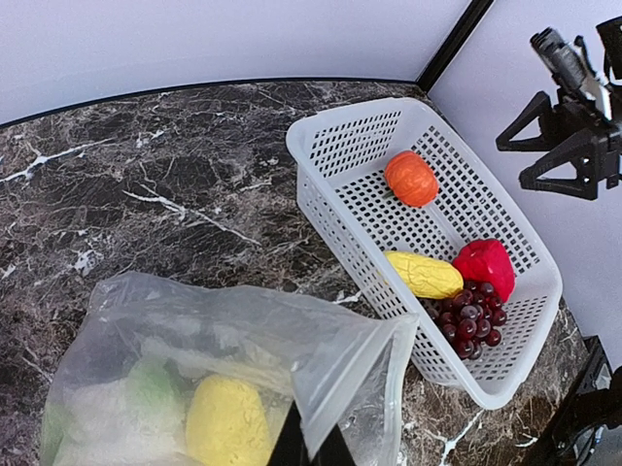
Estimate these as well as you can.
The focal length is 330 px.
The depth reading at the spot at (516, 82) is 0.558 m.
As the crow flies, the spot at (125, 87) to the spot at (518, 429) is 0.762 m.
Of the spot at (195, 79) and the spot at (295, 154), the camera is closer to the spot at (295, 154).
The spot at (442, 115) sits 0.711 m from the camera.
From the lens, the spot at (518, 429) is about 0.343 m away.
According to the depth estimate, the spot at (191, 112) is 0.432 m from the camera.
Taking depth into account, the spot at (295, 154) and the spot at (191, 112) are 0.222 m apart.
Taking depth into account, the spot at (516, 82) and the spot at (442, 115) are 0.201 m apart.
